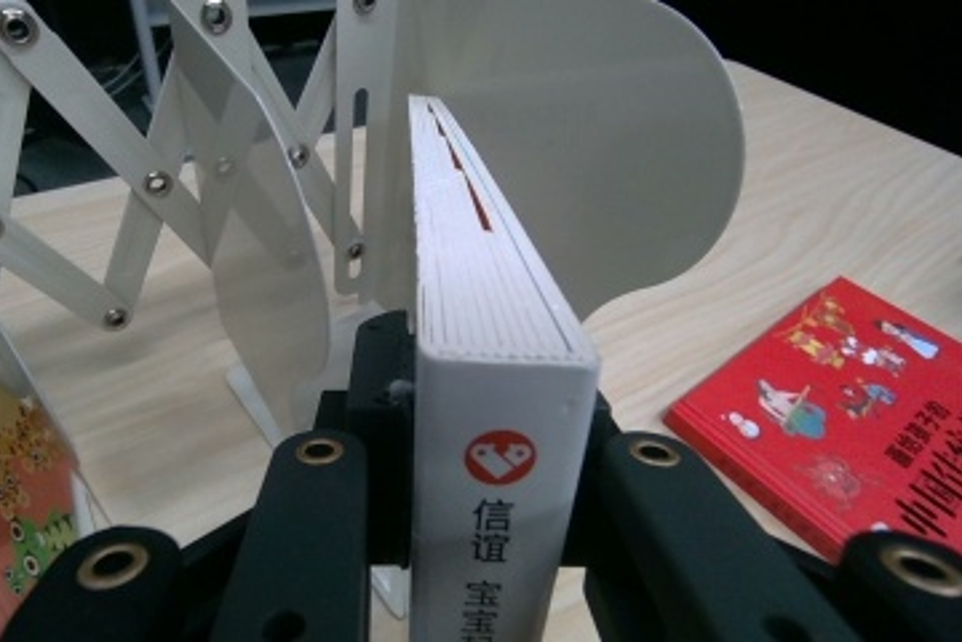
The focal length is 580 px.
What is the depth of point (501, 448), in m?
0.063
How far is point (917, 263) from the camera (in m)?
0.376
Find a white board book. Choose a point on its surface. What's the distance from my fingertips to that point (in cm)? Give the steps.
Where the fingertips would meet: at (450, 359), depth ≈ 11.4 cm
White board book: at (506, 349), depth ≈ 6.0 cm
Forward = object depth − fingertip depth = 6.0 − 11.4 = -5.4 cm
Right of the fingertips ≈ 0.1 cm
Down from the fingertips ≈ -0.5 cm
Total distance = √(forward² + right² + down²) = √((-5.4)² + 0.1² + (-0.5)²) = 5.4 cm
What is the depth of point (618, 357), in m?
0.291
